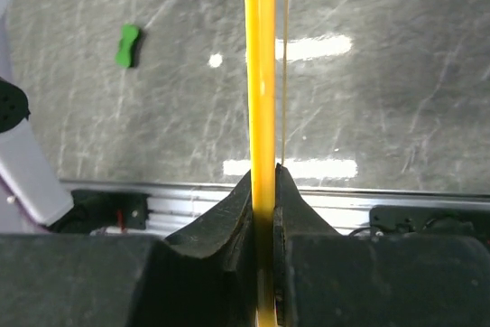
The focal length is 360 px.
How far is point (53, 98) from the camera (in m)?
0.73
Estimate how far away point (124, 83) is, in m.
0.65
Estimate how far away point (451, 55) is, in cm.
43.1
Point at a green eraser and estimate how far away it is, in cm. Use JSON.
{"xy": [126, 54], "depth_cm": 61.3}
